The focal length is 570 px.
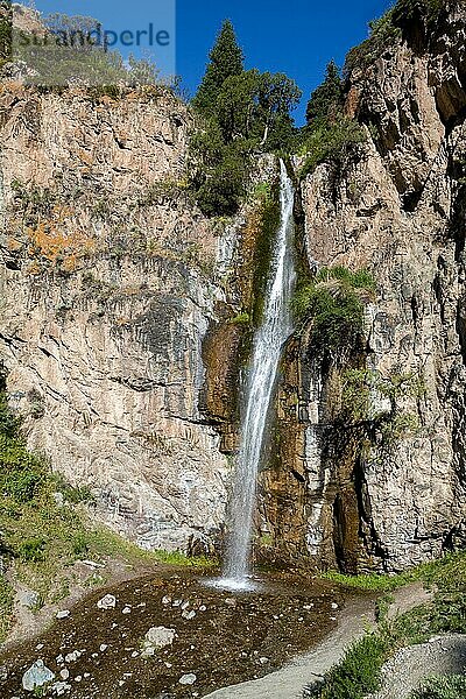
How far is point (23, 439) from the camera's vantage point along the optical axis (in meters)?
18.3

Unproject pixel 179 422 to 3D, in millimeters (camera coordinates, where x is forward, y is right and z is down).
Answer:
(17562, -1644, 2258)

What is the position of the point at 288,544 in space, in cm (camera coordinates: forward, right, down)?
(1533, 150, 528)

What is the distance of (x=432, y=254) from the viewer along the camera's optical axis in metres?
16.1

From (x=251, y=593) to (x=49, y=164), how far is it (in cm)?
1651

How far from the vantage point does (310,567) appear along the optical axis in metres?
15.0

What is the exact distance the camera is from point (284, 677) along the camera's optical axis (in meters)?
9.84

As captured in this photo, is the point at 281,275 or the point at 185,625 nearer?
the point at 185,625

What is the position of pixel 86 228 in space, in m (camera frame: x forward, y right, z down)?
(20.09, -5.19, -4.28)

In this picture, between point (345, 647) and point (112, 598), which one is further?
point (112, 598)

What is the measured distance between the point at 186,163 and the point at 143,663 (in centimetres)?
1780

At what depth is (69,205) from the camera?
20234 millimetres

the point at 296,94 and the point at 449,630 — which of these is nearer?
the point at 449,630

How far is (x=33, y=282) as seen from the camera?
1917 cm

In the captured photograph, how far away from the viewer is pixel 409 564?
14.1 metres

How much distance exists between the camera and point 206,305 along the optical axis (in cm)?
1934

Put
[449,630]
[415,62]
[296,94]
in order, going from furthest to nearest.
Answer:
[296,94], [415,62], [449,630]

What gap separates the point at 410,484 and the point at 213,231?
11645 millimetres

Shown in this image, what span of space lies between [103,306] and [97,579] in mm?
8336

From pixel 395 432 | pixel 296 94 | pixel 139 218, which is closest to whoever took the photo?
pixel 395 432

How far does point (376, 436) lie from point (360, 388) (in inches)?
52.5

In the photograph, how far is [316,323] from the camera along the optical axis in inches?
638

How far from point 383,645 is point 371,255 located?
12096mm
